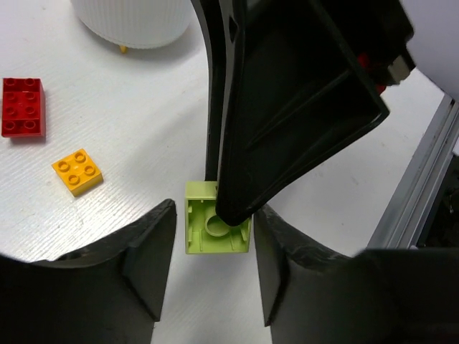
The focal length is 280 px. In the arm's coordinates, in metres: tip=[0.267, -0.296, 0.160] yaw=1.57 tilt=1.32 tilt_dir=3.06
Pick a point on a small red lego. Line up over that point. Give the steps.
Small red lego: at (23, 109)
Spot straight below the gripper: (214, 206)
Error right in the image ≈ -0.156 m
Error up in the image ≈ 0.120 m
Image right, in the arm's axes = (cos(yaw), sin(yaw)) = (cos(1.57), sin(1.57)) = (0.001, 1.000)
Image up, in the arm's axes = (-sin(yaw), cos(yaw)) = (-1.000, 0.001)
Move = error right × image right + error up × image up = -0.156 × (0.001, 1.000) + 0.120 × (-1.000, 0.001) = (-0.120, -0.156) m
Target = tip + move = (0.267, -0.296) + (-0.120, -0.156) = (0.147, -0.452) m
Distance to move = √((-0.120)² + (-0.156)²) = 0.197 m
Already lined up (within 0.02 m)? 0.197 ≥ 0.02, so no
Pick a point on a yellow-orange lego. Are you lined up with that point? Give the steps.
Yellow-orange lego: at (80, 175)
Spot straight below the gripper: (214, 206)
Error right in the image ≈ -0.093 m
Error up in the image ≈ 0.060 m
Image right, in the arm's axes = (cos(yaw), sin(yaw)) = (cos(1.57), sin(1.57)) = (0.001, 1.000)
Image up, in the arm's axes = (-sin(yaw), cos(yaw)) = (-1.000, 0.001)
Move = error right × image right + error up × image up = -0.093 × (0.001, 1.000) + 0.060 × (-1.000, 0.001) = (-0.060, -0.093) m
Target = tip + move = (0.267, -0.296) + (-0.060, -0.093) = (0.207, -0.389) m
Distance to move = √((-0.060)² + (-0.093)²) = 0.111 m
Lined up (within 0.02 m)? 0.111 ≥ 0.02, so no
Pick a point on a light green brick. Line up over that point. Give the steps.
Light green brick: at (208, 234)
Spot straight below the gripper: (214, 206)
Error right in the image ≈ -0.004 m
Error up in the image ≈ -0.016 m
Image right, in the arm's axes = (cos(yaw), sin(yaw)) = (cos(1.57), sin(1.57)) = (0.001, 1.000)
Image up, in the arm's axes = (-sin(yaw), cos(yaw)) = (-1.000, 0.001)
Move = error right × image right + error up × image up = -0.004 × (0.001, 1.000) + (-0.016) × (-1.000, 0.001) = (0.016, -0.004) m
Target = tip + move = (0.267, -0.296) + (0.016, -0.004) = (0.283, -0.300) m
Distance to move = √(0.016² + (-0.004)²) = 0.016 m
Already lined up (within 0.02 m)? 0.016 < 0.02, so yes
